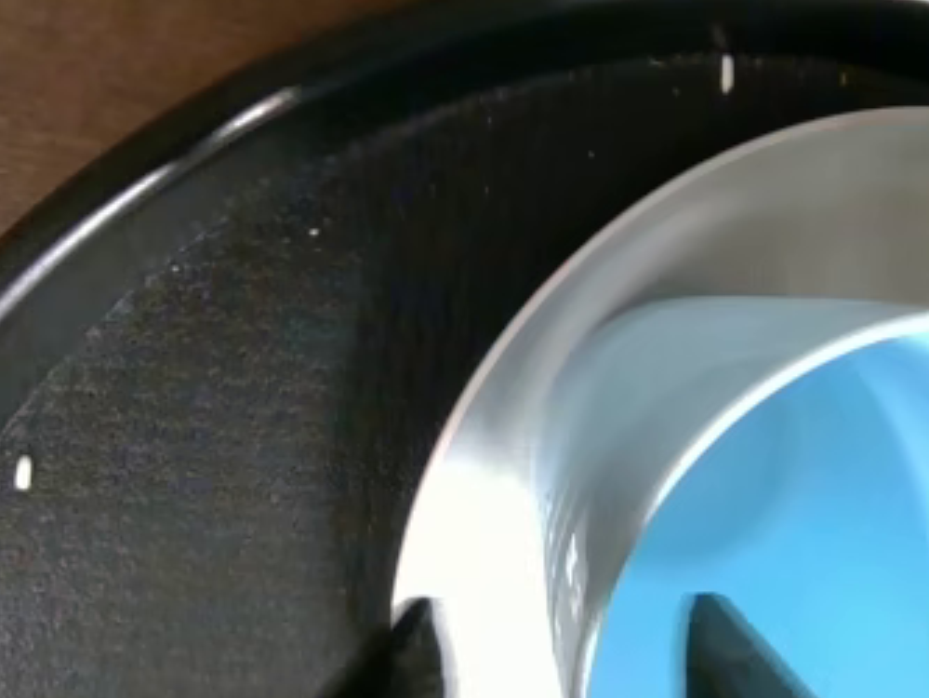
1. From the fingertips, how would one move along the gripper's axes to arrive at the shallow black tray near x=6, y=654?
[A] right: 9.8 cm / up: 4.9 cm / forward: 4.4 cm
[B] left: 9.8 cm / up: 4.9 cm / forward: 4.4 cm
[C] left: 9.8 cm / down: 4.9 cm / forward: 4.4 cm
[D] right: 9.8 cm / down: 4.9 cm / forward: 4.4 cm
C
